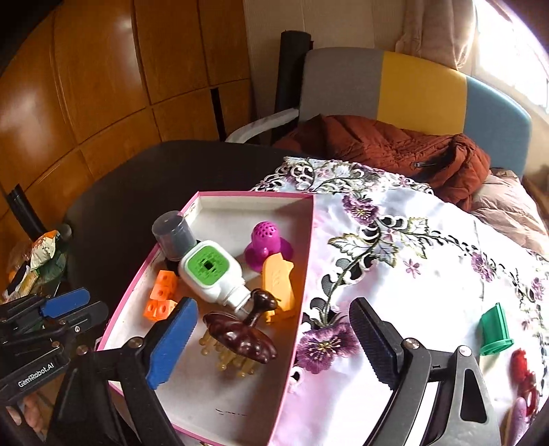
Range to the point at x=429, y=293? Report lengths in cm. 19 cm
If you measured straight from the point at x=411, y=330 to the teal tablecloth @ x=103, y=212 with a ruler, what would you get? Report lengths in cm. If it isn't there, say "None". None
Find the depth of the pink-rimmed box @ x=297, y=240. Report lengths in cm. If it isn't there, say "None". 26 cm
Work out how far the flowered cloth @ x=429, y=247 is from the point at x=282, y=224. Report lengths in cm. If it isn't there, say "None". 21 cm
